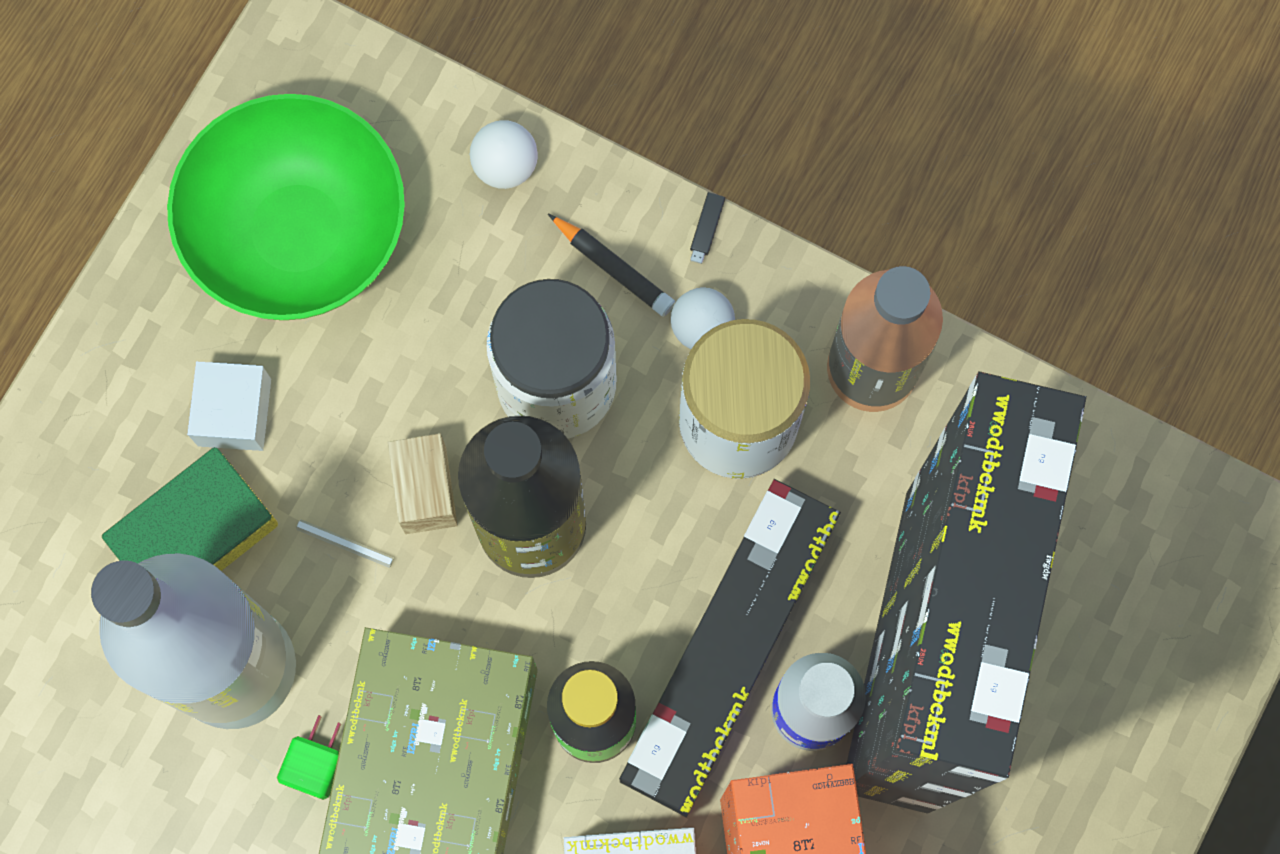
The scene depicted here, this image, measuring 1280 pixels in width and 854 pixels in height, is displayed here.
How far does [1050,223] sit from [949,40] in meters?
0.228

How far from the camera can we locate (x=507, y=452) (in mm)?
1171

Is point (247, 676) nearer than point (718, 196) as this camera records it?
Yes

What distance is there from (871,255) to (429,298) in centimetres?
99.9

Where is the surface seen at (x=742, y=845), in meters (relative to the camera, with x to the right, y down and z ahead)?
(0.054, 0.219, 1.170)

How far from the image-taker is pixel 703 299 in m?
1.373

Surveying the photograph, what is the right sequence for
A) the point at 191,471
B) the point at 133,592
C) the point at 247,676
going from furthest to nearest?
the point at 191,471 → the point at 247,676 → the point at 133,592

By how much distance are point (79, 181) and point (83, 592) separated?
1074mm

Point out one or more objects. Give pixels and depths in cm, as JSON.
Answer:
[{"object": "ball", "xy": [699, 314], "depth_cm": 137.0}, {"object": "marker", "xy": [616, 267], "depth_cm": 140.5}]

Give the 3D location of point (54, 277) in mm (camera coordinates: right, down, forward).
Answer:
(-610, -156, 2329)

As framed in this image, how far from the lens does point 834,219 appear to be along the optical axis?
7.687 feet

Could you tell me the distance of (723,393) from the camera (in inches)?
50.63

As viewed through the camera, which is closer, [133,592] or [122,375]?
[133,592]

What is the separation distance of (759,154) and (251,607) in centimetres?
124.8

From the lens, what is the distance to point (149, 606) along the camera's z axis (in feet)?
3.501

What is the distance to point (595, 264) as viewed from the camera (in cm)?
141.8

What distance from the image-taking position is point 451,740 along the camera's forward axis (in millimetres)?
1283

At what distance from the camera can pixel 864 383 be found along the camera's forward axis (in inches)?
52.58
